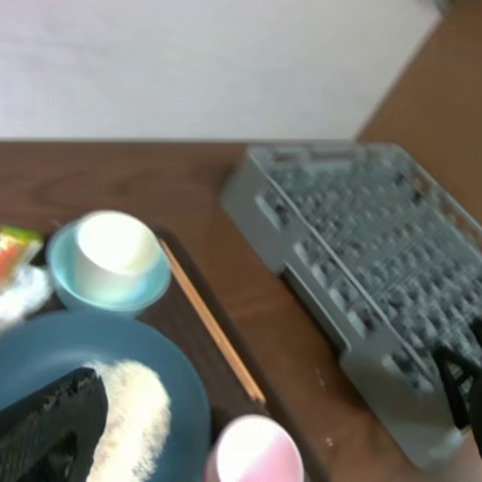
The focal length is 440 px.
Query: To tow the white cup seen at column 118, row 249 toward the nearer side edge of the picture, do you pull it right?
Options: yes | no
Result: no
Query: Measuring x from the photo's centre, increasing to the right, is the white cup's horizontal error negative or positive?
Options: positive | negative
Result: negative
